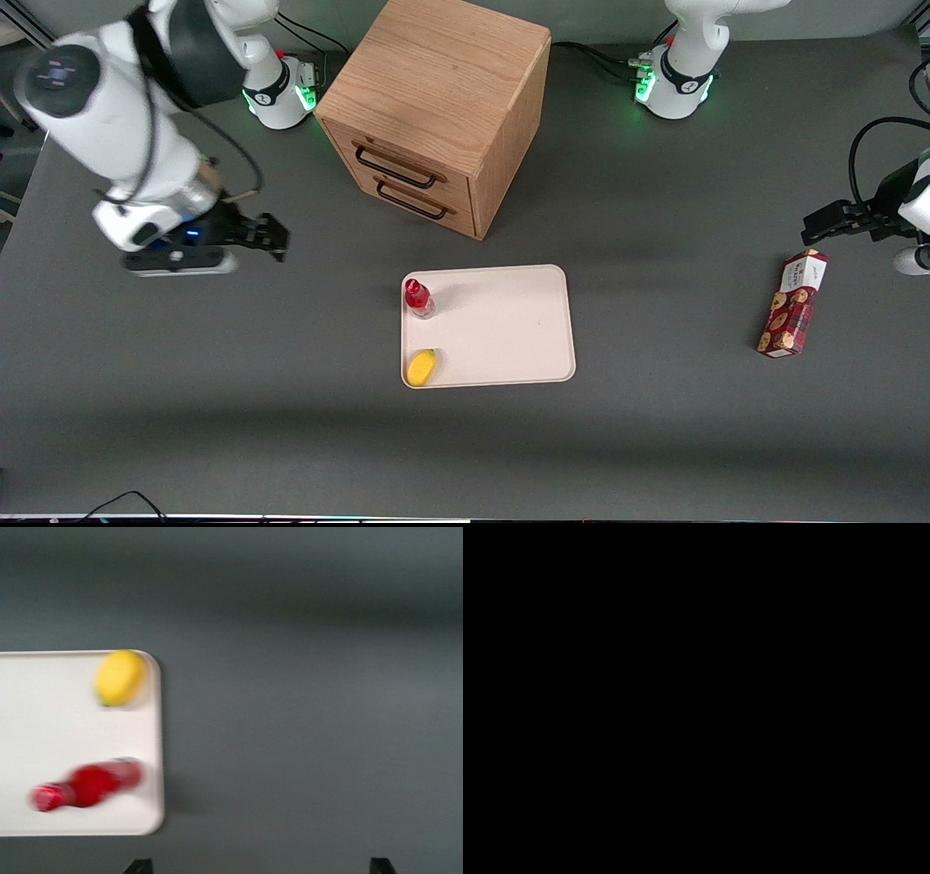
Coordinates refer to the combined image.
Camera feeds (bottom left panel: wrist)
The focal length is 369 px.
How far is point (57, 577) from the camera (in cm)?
53.7
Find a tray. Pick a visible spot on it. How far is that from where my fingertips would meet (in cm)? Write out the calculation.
Where the fingertips would meet: pixel (257, 865), depth ≈ 15.5 cm
Tray: pixel (29, 710), depth ≈ 53.7 cm
Ahead = object depth − fingertip depth = 53.7 − 15.5 = 38.2 cm
Right of the fingertips ≈ -36.2 cm
Down from the fingertips ≈ -9.6 cm
Straight-line distance = √(ahead² + right² + down²) = √(38.2² + (-36.2)² + (-9.6)²) = 53.5 cm
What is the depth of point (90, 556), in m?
0.538
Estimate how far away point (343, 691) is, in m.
0.543
